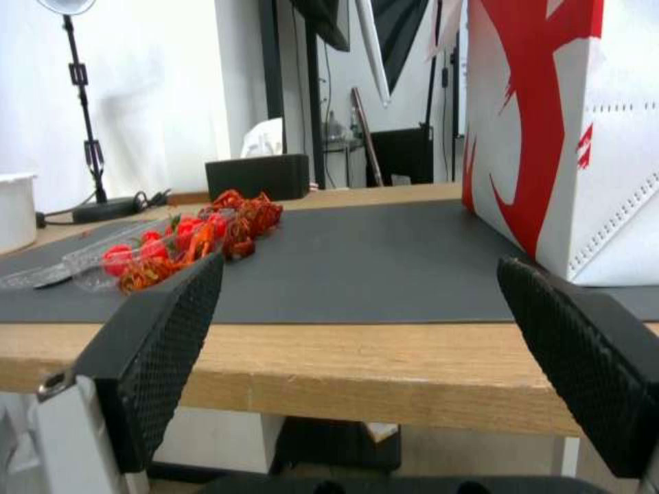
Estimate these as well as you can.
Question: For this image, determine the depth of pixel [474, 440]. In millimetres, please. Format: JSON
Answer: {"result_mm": 1239}

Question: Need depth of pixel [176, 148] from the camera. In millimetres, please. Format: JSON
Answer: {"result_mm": 891}

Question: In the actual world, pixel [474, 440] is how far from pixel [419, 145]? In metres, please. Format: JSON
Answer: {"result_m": 1.799}

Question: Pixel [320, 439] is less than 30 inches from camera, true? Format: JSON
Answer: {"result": false}

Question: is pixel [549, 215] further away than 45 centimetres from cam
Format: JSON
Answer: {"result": false}

